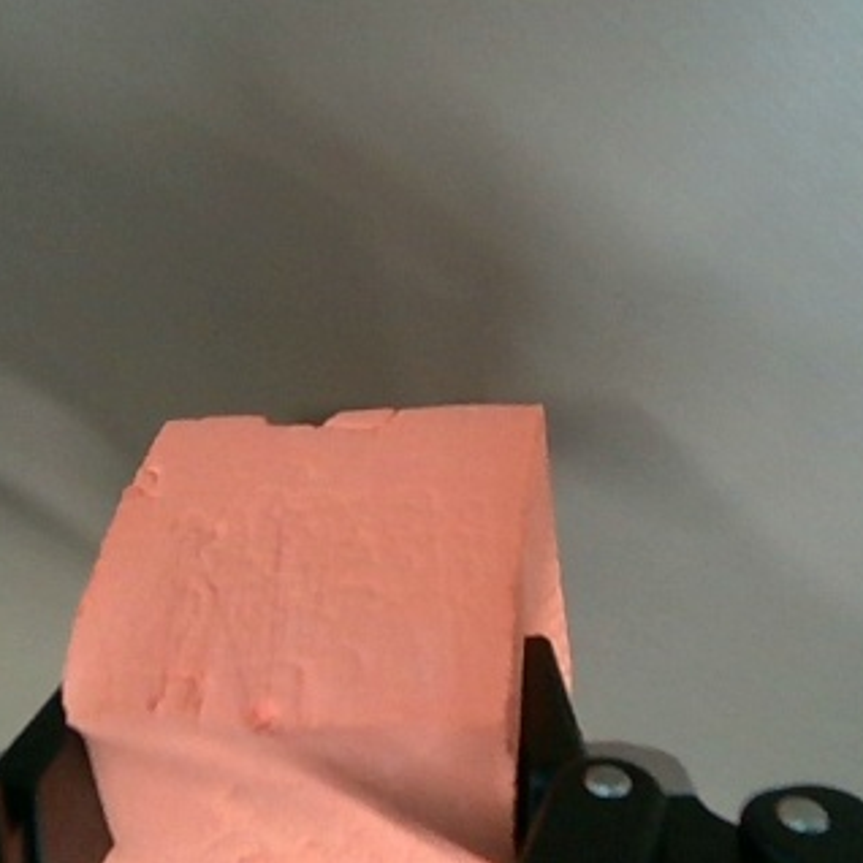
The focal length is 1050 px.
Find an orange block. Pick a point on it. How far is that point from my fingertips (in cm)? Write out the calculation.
Where the fingertips would meet: at (320, 687), depth ≈ 16.4 cm
Orange block: at (313, 601), depth ≈ 13.5 cm
Ahead = object depth - fingertip depth = 13.5 - 16.4 = -2.9 cm
Right of the fingertips ≈ 0.1 cm
Down from the fingertips ≈ -2.2 cm
Straight-line distance = √(ahead² + right² + down²) = √((-2.9)² + 0.1² + (-2.2)²) = 3.6 cm
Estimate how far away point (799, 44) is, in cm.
16.2
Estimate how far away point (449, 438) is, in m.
0.16
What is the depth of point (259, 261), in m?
0.20
